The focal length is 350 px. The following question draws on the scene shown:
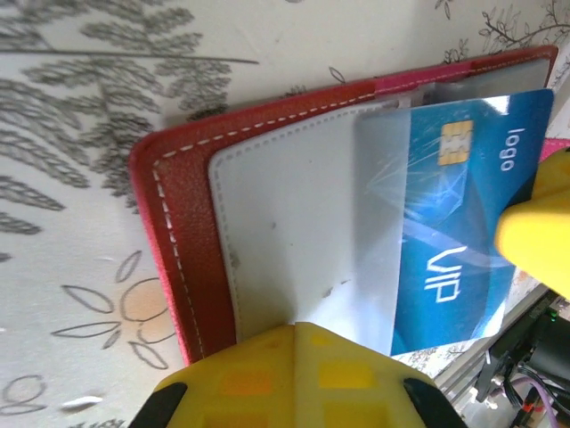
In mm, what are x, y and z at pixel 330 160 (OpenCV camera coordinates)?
(10, -12, 79)

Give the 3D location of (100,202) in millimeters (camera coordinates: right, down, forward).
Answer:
(-31, -2, 57)

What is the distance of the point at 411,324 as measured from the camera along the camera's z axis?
0.117 m

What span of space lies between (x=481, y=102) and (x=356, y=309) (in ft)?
0.218

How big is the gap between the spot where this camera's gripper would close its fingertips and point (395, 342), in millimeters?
45

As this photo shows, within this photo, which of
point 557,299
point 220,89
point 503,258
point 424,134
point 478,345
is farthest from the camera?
point 557,299

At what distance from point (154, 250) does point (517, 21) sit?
136mm

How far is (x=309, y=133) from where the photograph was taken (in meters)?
0.074

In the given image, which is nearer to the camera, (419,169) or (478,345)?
(419,169)

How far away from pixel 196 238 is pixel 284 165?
2.3 centimetres

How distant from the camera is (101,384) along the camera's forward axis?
0.070m

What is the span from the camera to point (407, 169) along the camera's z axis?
8.9 cm

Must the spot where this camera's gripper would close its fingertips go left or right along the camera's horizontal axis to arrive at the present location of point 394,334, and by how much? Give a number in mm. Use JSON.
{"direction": "right", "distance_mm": 34}

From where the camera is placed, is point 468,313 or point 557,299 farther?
point 557,299

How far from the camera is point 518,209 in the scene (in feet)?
0.322

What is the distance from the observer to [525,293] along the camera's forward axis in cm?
30.9

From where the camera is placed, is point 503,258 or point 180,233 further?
point 503,258

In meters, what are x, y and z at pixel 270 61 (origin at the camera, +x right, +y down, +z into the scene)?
(-0.003, -0.029, 0.066)

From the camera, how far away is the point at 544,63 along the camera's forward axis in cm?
12.5

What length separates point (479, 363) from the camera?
0.308 m

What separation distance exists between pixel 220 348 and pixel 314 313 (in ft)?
0.092

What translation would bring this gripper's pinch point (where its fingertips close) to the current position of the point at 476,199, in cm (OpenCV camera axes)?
(5.2, -3.9, 0.5)

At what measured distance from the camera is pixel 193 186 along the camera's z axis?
6.3cm

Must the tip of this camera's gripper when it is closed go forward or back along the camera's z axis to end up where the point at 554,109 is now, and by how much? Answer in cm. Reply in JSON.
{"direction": "forward", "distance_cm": 7.7}

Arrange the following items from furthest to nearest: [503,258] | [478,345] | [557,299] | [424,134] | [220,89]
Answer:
[557,299] → [478,345] → [503,258] → [424,134] → [220,89]

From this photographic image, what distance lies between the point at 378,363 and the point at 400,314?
4.9 centimetres

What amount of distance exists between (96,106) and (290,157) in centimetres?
3.6
